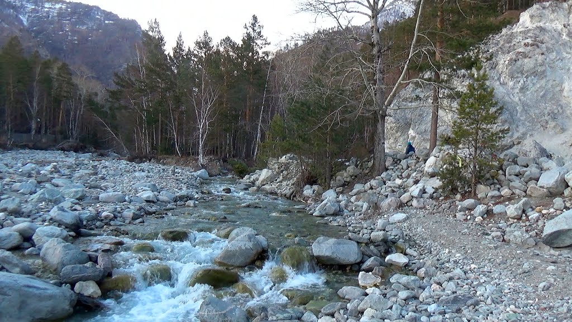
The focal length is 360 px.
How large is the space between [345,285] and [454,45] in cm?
1016

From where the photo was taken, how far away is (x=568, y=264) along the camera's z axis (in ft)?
20.8

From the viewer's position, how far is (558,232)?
6.93 metres

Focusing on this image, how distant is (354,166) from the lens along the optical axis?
1652 centimetres

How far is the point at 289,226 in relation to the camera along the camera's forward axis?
11.1 metres

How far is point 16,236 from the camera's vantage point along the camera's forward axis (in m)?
7.82

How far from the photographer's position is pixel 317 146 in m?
15.5

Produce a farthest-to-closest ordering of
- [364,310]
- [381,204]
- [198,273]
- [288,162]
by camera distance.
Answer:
1. [288,162]
2. [381,204]
3. [198,273]
4. [364,310]

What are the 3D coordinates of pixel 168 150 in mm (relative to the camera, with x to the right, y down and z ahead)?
(-11245, -993, 34906)

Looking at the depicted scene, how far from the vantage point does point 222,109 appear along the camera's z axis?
97.8 feet

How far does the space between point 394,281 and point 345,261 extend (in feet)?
4.23

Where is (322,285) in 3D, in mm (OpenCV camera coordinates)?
(721, 2461, 7160)

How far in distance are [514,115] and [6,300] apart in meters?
20.9

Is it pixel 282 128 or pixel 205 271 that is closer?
pixel 205 271

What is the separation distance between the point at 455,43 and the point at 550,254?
8.62 metres

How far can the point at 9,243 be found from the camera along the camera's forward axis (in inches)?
302

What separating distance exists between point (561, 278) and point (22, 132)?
50.5 metres

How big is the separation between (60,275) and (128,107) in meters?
33.0

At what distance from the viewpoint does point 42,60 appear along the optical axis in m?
43.0

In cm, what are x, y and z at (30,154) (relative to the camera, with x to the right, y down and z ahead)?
(-2124, -53, 3019)

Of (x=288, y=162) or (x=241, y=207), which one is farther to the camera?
(x=288, y=162)

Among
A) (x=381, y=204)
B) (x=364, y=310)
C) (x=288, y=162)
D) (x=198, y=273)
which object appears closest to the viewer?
(x=364, y=310)

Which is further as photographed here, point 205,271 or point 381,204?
point 381,204
